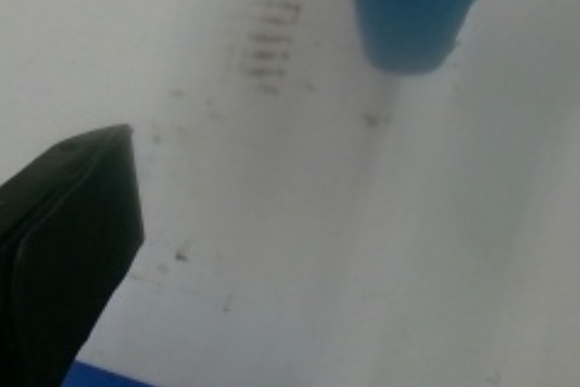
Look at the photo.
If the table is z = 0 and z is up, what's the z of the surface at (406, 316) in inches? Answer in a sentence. Measured up from the table, the surface at (406, 316) is at 0.0 inches.
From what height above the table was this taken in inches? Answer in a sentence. The lens's height over the table is 12.8 inches.
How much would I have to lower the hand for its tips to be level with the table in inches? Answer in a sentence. The tool tip's height over the table is 8.3 inches.
